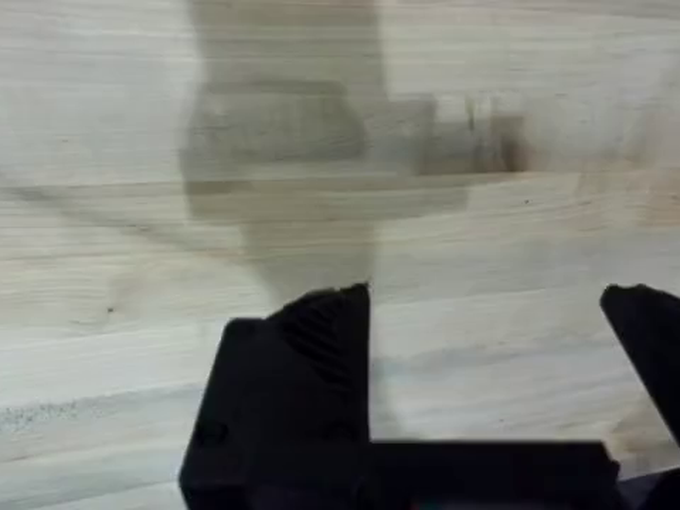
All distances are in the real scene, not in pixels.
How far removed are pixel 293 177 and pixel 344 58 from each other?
0.07 m

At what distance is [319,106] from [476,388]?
0.859 ft

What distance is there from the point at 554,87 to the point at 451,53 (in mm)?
71

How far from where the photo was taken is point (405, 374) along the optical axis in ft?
1.26

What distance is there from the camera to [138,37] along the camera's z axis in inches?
9.43

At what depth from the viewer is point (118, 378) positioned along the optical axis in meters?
0.33

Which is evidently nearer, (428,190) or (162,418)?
(428,190)

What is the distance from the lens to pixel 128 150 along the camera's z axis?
26.3cm

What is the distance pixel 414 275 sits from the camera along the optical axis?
0.34 meters

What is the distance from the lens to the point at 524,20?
27.4 centimetres

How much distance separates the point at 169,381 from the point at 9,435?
0.10 meters

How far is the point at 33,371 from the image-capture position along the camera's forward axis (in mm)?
311

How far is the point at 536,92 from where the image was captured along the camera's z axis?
0.30m

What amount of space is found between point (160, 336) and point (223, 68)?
0.16 meters

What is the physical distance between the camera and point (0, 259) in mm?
275

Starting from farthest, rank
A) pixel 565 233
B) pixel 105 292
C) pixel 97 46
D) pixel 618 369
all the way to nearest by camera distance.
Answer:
pixel 618 369 > pixel 565 233 > pixel 105 292 > pixel 97 46

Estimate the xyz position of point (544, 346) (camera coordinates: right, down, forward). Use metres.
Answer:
(0.165, 0.074, 0.406)

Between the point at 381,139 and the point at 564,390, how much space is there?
294mm

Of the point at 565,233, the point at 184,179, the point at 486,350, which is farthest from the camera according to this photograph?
the point at 486,350

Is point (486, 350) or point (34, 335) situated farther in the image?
point (486, 350)

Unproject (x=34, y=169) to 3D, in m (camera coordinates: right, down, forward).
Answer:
(-0.146, -0.041, 0.257)

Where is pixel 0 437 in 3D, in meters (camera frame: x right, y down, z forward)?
(-0.207, 0.112, 0.328)
